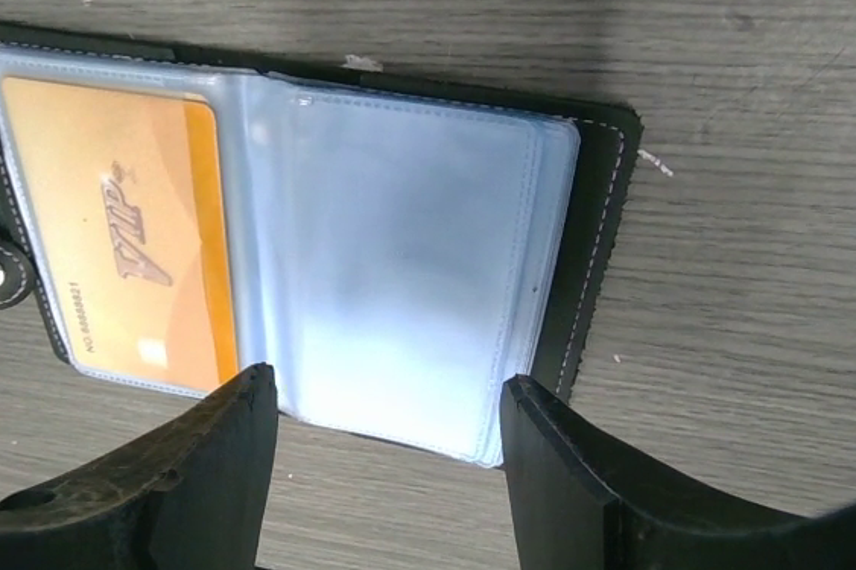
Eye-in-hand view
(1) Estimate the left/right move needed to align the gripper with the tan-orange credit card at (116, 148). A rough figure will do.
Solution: 64 millimeters left.
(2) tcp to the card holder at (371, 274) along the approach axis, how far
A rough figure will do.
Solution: Around 26 millimeters.
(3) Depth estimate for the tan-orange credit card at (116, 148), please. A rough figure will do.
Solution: Around 154 millimeters.
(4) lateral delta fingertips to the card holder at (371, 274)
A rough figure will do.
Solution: 4 millimeters left.
